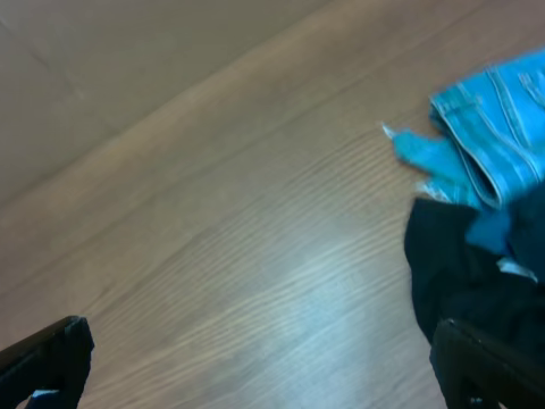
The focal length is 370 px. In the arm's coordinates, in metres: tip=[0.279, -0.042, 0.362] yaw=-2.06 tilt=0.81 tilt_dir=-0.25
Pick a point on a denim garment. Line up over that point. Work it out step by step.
Denim garment: pixel (503, 113)
Where the gripper would land: (339, 339)
Gap right in the picture ≈ 0.202 m
Gap up in the picture ≈ 0.240 m
Picture right, in the arm's axes = (cos(yaw), sin(yaw)) = (cos(-2.06), sin(-2.06)) = (-0.470, -0.883)
Picture up, in the arm's axes = (-sin(yaw), cos(yaw)) = (0.883, -0.470)
Move = gap right × picture right + gap up × picture up = 0.202 × (-0.470, -0.883) + 0.240 × (0.883, -0.470) = (0.117, -0.291) m
New position = tip + move = (0.279, -0.042) + (0.117, -0.291) = (0.396, -0.333) m
Distance to move = √(0.117² + (-0.291)²) = 0.314 m
Lined up already (within 0.02 m)? 0.314 ≥ 0.02, so no
